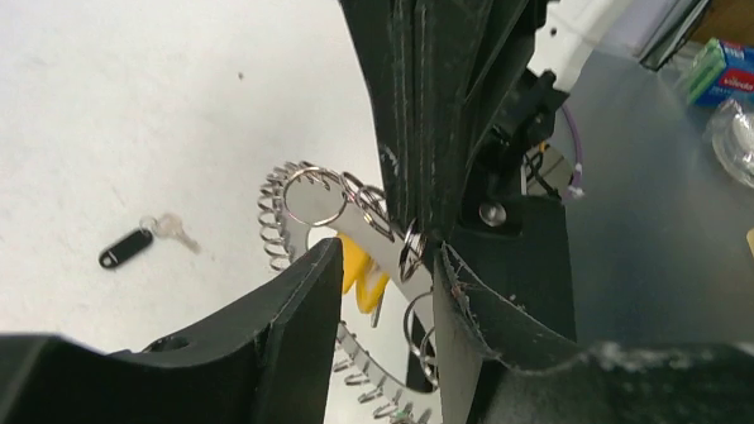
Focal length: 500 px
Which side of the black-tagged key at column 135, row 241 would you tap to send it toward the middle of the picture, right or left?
Left.
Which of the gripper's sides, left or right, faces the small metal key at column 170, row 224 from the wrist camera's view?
Left.
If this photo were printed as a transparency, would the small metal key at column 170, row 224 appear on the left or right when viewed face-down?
Right.
